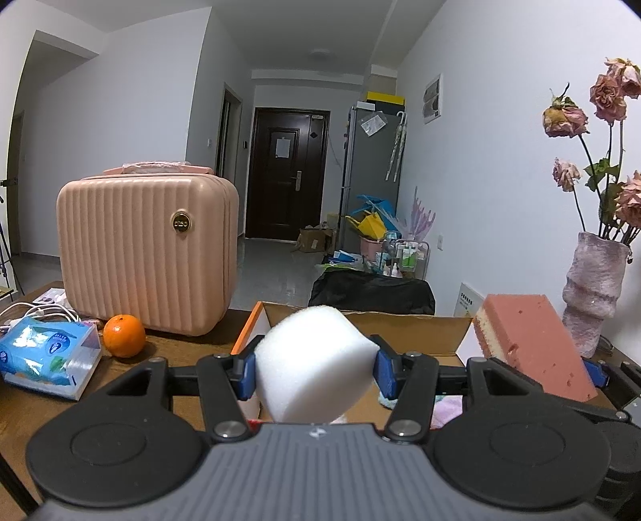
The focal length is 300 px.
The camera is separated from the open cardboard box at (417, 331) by 423 mm.
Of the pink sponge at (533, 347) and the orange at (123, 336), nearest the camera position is the pink sponge.
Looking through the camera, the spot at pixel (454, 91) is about 1521 mm away.
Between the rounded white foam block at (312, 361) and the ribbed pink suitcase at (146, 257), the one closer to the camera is the rounded white foam block.
